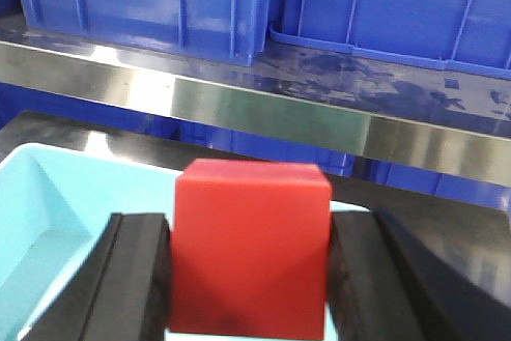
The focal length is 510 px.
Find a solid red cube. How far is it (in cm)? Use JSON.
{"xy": [251, 220], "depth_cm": 10.9}
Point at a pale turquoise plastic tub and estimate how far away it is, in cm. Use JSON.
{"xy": [0, 258], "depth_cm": 44.0}
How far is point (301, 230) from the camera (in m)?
0.111
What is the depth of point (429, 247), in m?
0.526
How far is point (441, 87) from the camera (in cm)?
61.9
